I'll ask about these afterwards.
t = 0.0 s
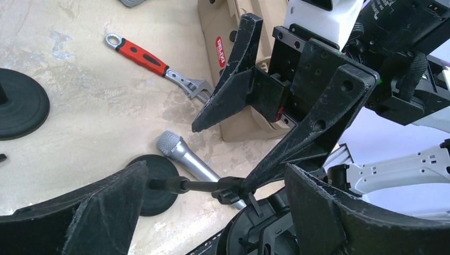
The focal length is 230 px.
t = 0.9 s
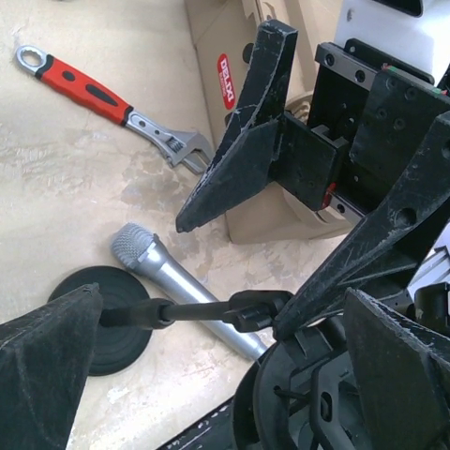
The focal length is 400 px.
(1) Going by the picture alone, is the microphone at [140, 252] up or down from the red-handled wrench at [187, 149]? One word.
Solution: down
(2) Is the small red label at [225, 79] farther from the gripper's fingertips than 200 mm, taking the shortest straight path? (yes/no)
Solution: yes
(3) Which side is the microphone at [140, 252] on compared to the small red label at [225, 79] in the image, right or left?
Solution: left
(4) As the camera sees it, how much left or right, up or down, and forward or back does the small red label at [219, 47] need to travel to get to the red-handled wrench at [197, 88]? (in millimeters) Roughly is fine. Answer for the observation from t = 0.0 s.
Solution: left by 51 mm, down by 96 mm and back by 6 mm
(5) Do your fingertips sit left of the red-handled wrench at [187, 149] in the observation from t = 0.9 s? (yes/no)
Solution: no
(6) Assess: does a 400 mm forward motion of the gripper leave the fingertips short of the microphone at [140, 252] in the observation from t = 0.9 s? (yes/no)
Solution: no
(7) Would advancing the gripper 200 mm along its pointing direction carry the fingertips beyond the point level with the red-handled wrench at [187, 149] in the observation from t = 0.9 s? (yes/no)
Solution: no
